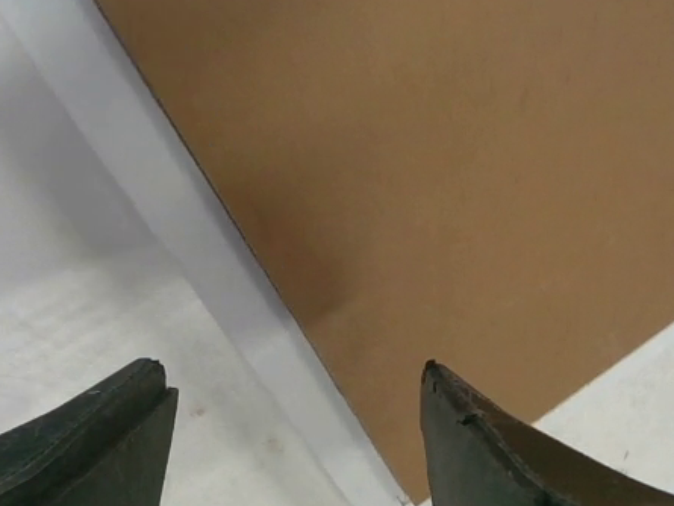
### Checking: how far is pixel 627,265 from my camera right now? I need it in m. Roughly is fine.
0.23 m

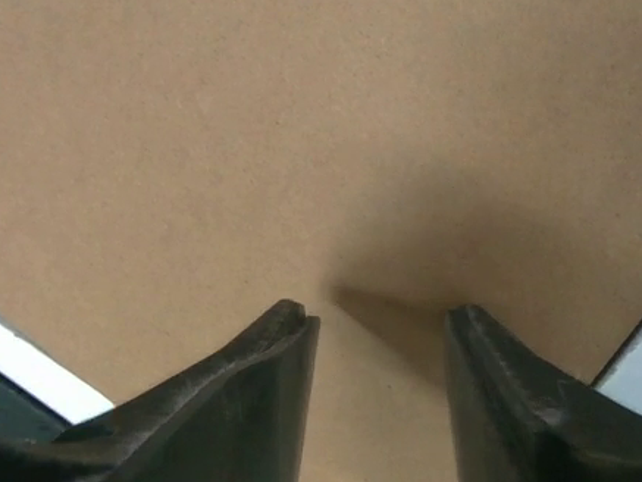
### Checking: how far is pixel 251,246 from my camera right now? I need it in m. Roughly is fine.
0.17 m

